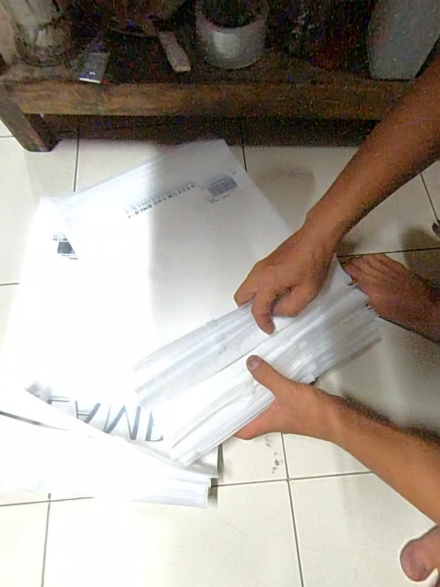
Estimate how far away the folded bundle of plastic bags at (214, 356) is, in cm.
39.2
